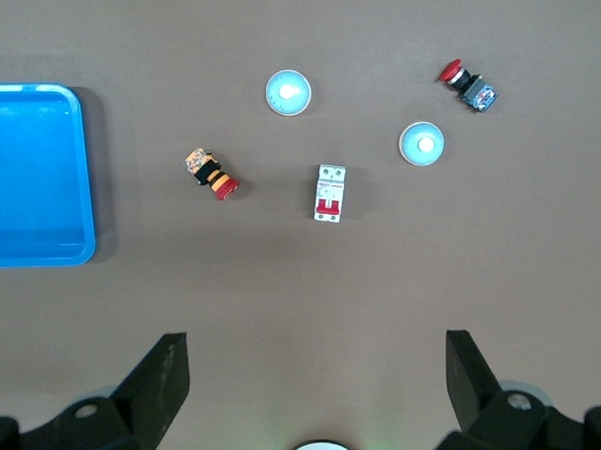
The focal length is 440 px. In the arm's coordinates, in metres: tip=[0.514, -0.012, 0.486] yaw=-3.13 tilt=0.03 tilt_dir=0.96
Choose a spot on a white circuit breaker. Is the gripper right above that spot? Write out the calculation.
White circuit breaker: pixel (332, 175)
Where the gripper would land: (340, 178)
Offset right in the picture ≈ -0.012 m
Offset up in the picture ≈ 0.003 m
Picture right, in the arm's axes = (cos(yaw), sin(yaw)) = (cos(-3.13), sin(-3.13)) = (-1.000, -0.012)
Picture up, in the arm's axes = (-sin(yaw), cos(yaw)) = (0.012, -1.000)
Move = offset right × picture right + offset up × picture up = -0.012 × (-1.000, -0.012) + 0.003 × (0.012, -1.000) = (0.012, -0.003) m
Target = tip + move = (0.514, -0.012) + (0.012, -0.003) = (0.526, -0.015) m
Length of the move = √(0.012² + (-0.003)²) = 0.012 m
Lined up (within 0.02 m)? 0.012 < 0.02, so yes
